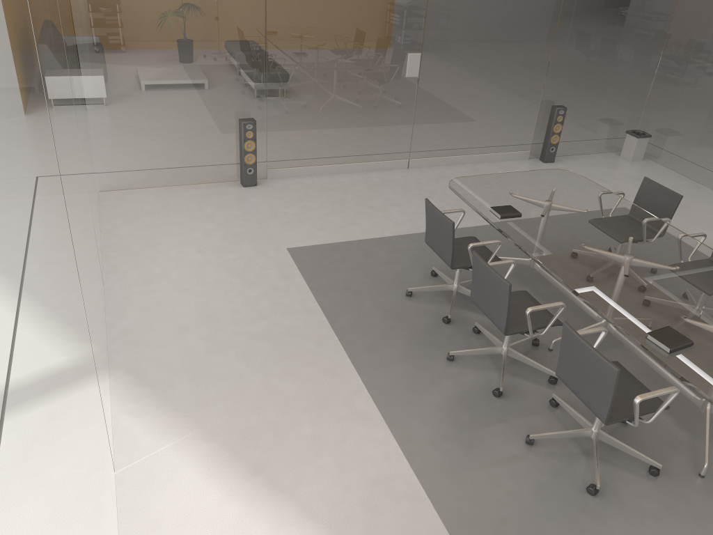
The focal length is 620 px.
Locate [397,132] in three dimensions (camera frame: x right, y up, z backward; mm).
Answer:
(473, 1547, -7055)

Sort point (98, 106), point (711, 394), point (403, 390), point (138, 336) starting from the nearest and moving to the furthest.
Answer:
1. point (711, 394)
2. point (403, 390)
3. point (138, 336)
4. point (98, 106)

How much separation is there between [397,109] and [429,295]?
280 centimetres

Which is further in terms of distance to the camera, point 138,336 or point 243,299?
point 243,299

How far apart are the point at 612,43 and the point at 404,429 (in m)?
6.06

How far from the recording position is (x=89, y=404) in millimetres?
2339

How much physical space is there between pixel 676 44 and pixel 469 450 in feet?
21.4

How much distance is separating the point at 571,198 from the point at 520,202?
47 cm

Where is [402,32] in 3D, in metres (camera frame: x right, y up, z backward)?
(0.49, 2.47, -6.49)

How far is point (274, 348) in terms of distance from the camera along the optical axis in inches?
166

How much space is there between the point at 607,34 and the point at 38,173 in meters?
7.36

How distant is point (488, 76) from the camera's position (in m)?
7.12

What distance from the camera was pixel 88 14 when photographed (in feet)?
17.7

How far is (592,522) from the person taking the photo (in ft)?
10.4

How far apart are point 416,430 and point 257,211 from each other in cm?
314

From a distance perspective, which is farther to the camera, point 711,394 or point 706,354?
point 706,354

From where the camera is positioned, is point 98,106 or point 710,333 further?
point 98,106

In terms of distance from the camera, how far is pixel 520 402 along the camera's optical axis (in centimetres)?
392

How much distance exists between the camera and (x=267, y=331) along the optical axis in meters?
4.38

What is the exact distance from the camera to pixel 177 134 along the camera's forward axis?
6187mm

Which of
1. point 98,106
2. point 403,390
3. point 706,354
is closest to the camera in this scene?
point 706,354

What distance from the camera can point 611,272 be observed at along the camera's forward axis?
3.97 m

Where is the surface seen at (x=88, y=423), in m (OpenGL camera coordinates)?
(-0.95, -0.55, -2.19)
